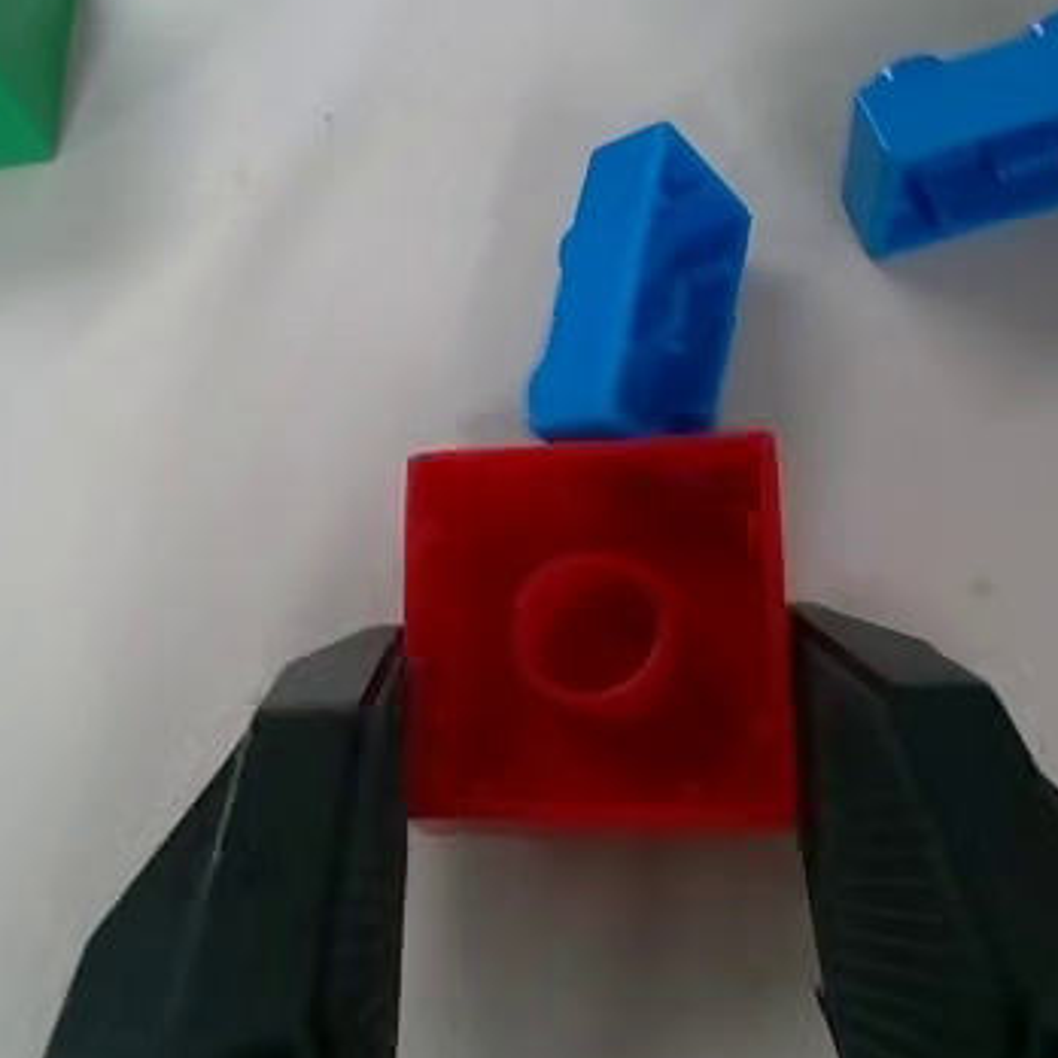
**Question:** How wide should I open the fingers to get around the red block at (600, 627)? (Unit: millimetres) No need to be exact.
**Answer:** 30mm

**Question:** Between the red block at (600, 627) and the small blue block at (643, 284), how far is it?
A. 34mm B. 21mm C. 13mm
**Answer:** A

